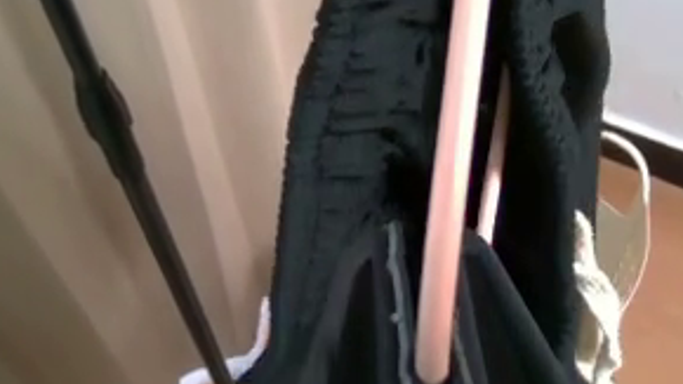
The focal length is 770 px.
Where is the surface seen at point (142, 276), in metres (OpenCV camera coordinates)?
(-0.263, 0.113, 1.012)

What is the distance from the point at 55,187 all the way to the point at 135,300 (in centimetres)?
24.6

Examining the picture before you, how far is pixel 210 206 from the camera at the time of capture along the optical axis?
106.9cm

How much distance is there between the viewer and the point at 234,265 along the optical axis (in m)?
1.184

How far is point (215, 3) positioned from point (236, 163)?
237 millimetres

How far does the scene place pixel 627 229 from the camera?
3.542 feet

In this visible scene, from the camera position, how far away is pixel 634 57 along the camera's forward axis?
55.53 inches

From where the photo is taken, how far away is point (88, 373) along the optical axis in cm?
100.4

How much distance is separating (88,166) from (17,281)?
149 millimetres

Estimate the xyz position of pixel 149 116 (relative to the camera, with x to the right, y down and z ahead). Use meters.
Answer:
(-0.222, -0.085, 0.909)

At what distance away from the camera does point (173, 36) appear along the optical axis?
0.885 meters

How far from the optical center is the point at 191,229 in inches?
41.62

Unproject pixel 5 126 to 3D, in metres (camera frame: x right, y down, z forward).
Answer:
(-0.316, -0.060, 0.740)

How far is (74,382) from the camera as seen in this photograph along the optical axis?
1.000m

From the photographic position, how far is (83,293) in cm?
91.8
